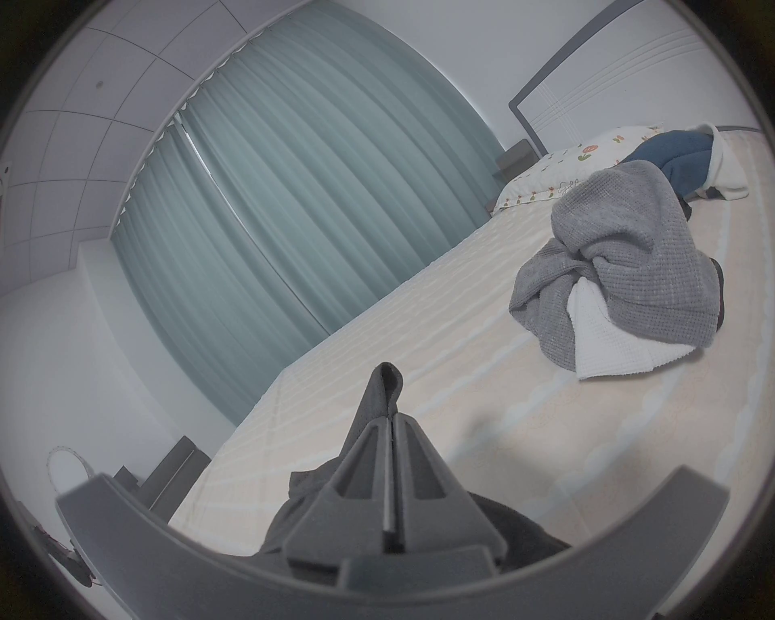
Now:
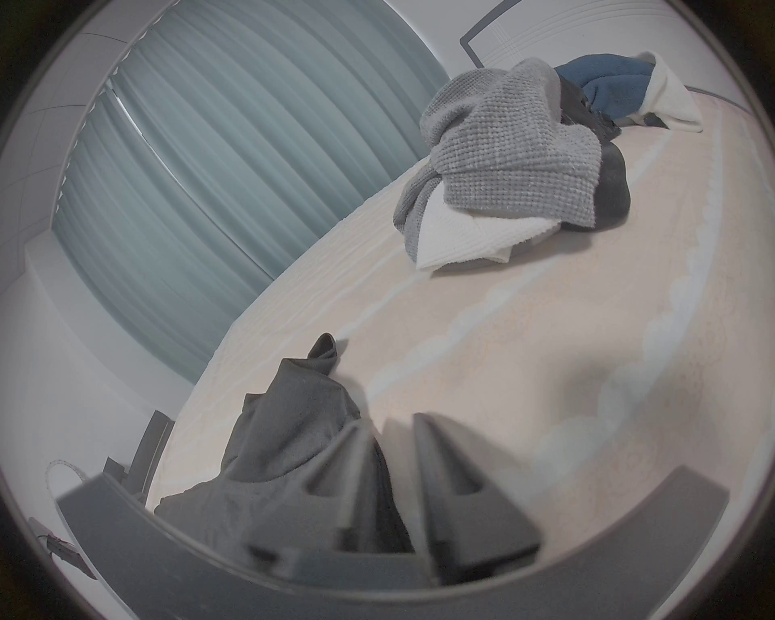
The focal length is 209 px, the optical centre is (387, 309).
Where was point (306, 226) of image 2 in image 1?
[364, 284]
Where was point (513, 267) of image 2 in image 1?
[654, 375]
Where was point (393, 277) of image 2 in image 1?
[532, 374]
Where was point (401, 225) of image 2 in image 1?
[519, 312]
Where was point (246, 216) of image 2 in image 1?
[307, 269]
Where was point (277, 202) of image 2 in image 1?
[338, 258]
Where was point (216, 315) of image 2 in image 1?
[264, 358]
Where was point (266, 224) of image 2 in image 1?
[326, 278]
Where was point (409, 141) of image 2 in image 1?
[465, 205]
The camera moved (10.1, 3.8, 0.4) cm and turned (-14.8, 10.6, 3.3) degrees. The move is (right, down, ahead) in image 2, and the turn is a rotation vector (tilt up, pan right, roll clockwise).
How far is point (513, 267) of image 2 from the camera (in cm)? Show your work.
Match in image 1: (654, 375)
Lens distortion: too large to triangulate
Depth ≈ 11.6 cm
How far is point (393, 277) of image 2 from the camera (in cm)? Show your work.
Match in image 1: (532, 374)
Lens distortion: too large to triangulate
Depth ≈ 19.9 cm
